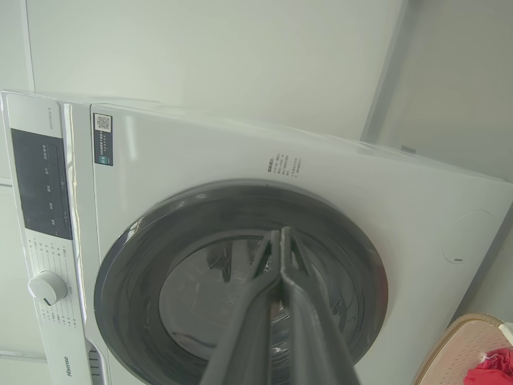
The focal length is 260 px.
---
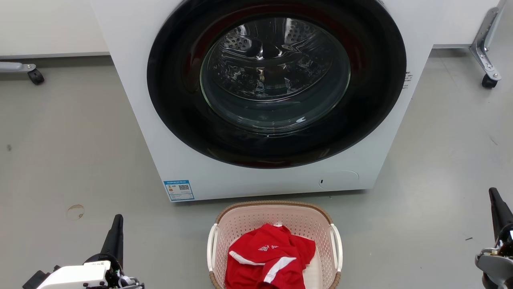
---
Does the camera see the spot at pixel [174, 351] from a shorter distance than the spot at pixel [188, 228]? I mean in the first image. No
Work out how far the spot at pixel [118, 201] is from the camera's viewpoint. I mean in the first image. Around 42.1 centimeters
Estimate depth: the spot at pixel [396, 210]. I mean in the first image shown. Around 41.9 centimeters
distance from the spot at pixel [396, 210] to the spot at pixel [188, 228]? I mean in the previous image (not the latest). Around 33.1 centimeters
